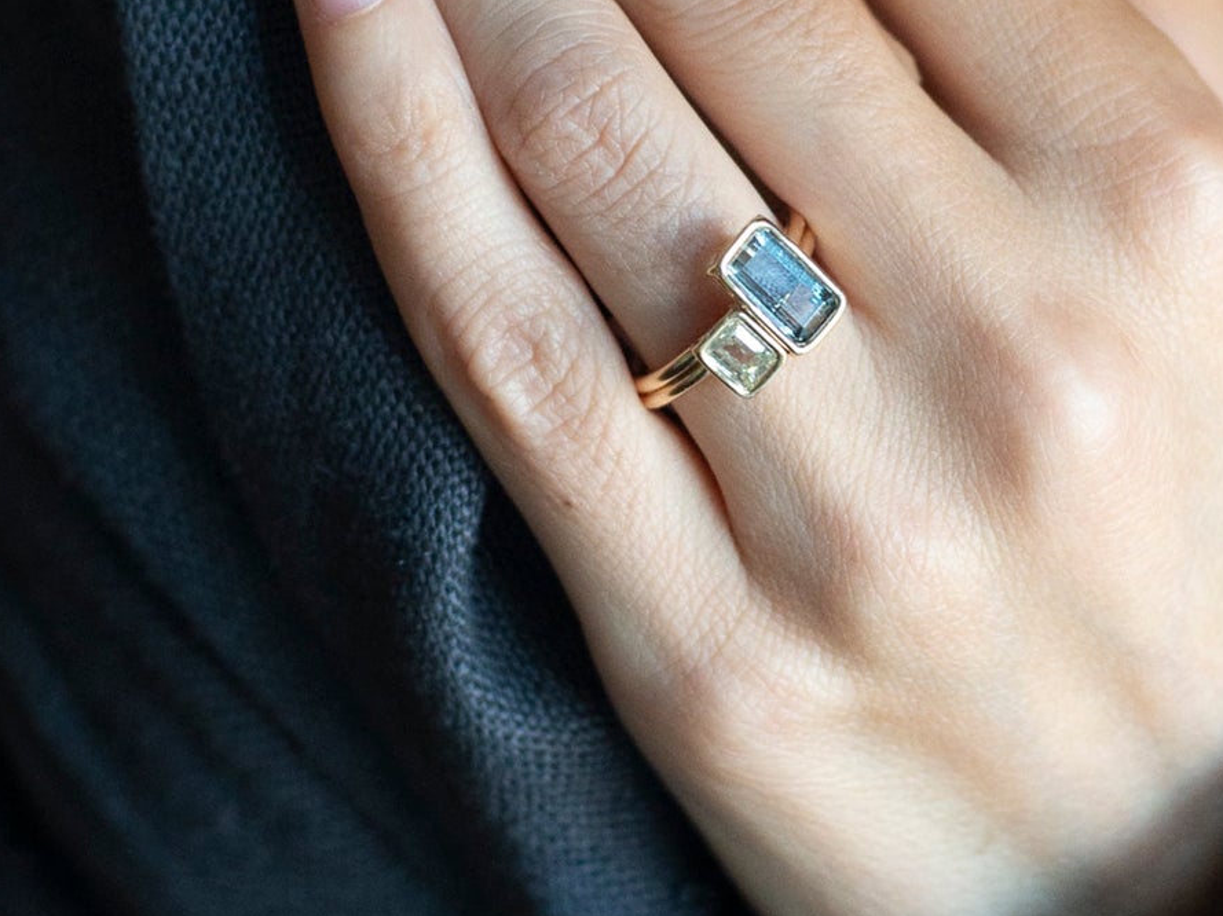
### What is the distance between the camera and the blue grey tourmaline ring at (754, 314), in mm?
Looks like 231 mm.

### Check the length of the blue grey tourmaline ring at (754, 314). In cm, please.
My estimate is 2.1 cm.

